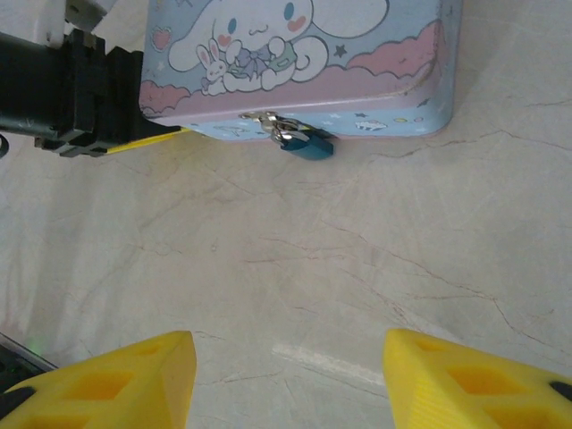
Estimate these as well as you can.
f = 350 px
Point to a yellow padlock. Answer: not in this picture
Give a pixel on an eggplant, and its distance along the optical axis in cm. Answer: eggplant not found
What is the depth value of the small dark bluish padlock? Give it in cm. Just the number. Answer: 21.2
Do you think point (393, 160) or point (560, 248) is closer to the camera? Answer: point (560, 248)
